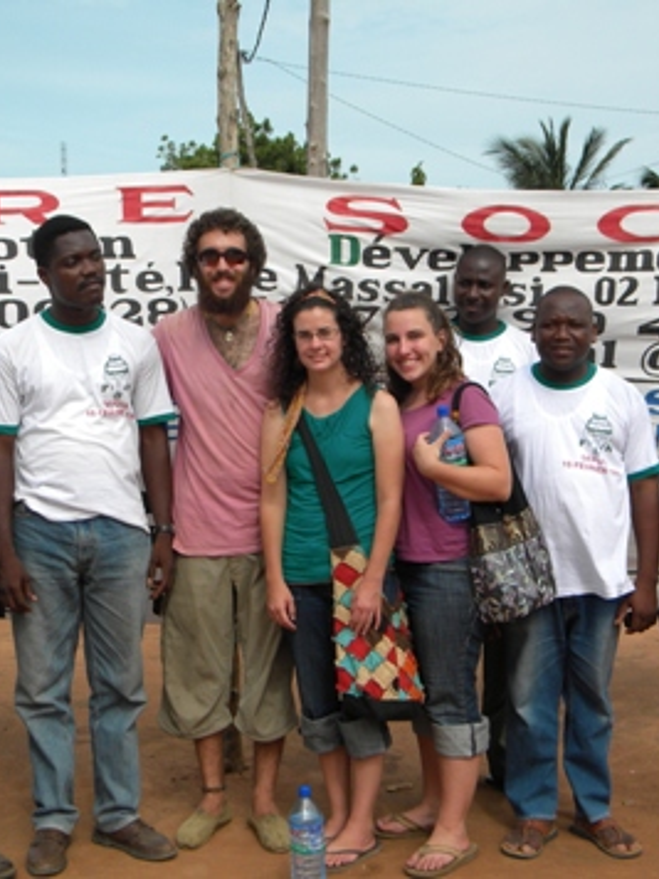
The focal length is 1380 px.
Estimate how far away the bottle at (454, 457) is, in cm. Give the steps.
Endpoints: (444, 403), (457, 523)
Actual size ≈ 33.5 cm
Apparent size = √((457 − 444)² + (523 − 403)²) = 121 px
Depth = focal length × actual size / apparent size = 1380 × 33.5 / 121 = 382.1 cm
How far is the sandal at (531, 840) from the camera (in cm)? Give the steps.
Endpoints: (547, 821), (512, 859)
Actual size ≈ 15.0 cm
Apparent size = √((547 − 512)² + (859 − 821)²) = 52 px
Depth = focal length × actual size / apparent size = 1380 × 15.0 / 52 = 398.1 cm
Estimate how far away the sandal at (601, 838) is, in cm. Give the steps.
Endpoints: (575, 817), (639, 857)
Actual size ≈ 21.3 cm
Apparent size = √((639 − 575)² + (857 − 817)²) = 75 px
Depth = focal length × actual size / apparent size = 1380 × 21.3 / 75 = 391.9 cm
